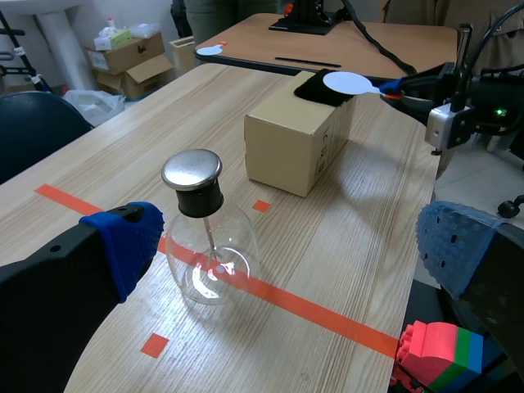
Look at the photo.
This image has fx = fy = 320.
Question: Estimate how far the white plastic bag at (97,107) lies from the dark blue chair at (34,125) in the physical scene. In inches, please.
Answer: 58.7

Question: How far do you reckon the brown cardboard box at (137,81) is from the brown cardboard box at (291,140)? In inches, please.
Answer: 77.2

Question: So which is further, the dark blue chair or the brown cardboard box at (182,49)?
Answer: brown cardboard box

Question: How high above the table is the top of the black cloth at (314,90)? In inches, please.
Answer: 4.4

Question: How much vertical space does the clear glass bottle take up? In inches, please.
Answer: 6.0

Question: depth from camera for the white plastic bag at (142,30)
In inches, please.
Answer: 81.5

